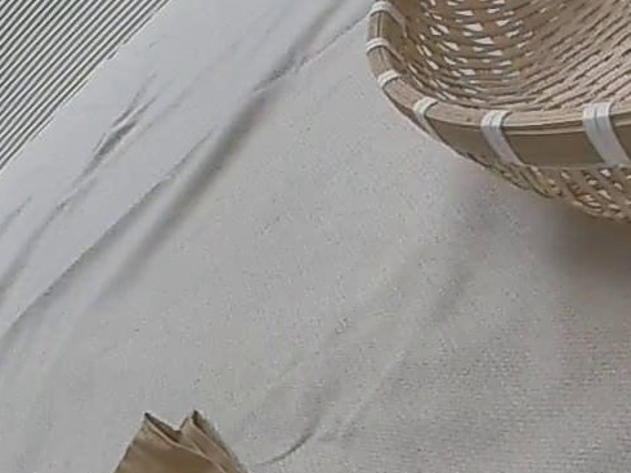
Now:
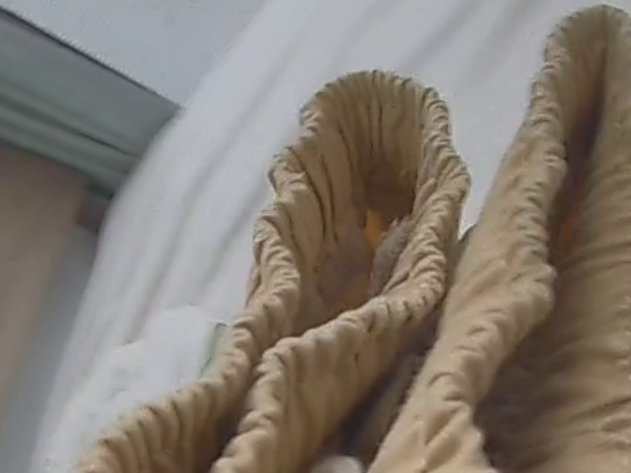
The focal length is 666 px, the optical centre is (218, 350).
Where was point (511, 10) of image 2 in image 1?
[153, 232]
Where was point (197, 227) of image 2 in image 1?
out of view
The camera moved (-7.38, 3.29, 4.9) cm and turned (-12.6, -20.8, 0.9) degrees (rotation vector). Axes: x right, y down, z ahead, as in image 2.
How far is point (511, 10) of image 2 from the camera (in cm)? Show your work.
Same point in image 1: (153, 232)
Lens distortion: too large to triangulate
Depth by eye ≈ 38.6 cm
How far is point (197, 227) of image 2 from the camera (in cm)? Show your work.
Same point in image 1: out of view, so can't triangulate
Depth by eye ≈ 81.4 cm
